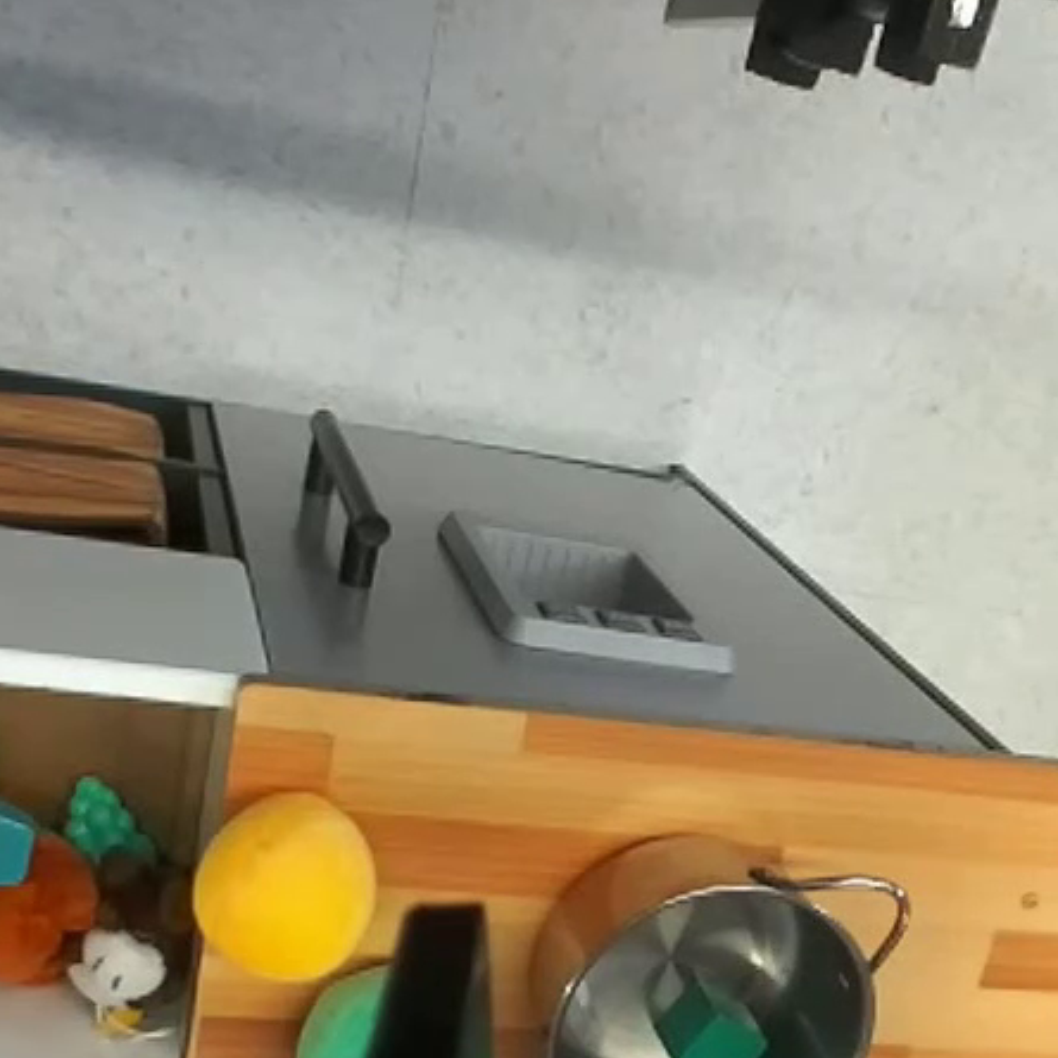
Prompt: If you stretched a string from the steel pot at (683, 916) straight to the yellow ball at (281, 880), how long would it be?
A) 36.1 centimetres B) 9.0 centimetres C) 18.1 centimetres D) 4.5 centimetres
Response: C

Prompt: how wide the yellow ball at (281, 880) is?
A) 11.5 centimetres B) 22.1 centimetres C) 6.0 centimetres
Response: C

Prompt: Which is closest to the camera between the steel pot at (683, 916) and the yellow ball at (281, 880)?
A) the yellow ball B) the steel pot
Response: A

